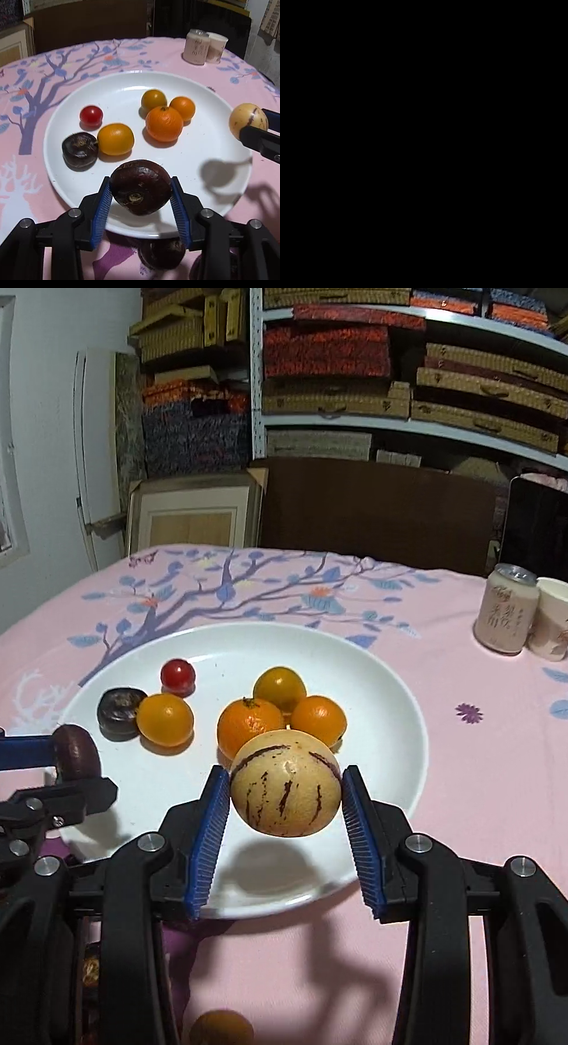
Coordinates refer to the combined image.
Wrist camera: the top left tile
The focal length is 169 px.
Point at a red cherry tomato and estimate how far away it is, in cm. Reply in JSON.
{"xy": [91, 115], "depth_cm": 20.6}
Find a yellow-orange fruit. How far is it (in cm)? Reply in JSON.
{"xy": [115, 139], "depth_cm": 17.4}
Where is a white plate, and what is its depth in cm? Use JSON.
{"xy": [115, 83], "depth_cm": 26.6}
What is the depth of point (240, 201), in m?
0.17
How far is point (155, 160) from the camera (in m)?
0.20
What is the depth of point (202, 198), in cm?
16.3
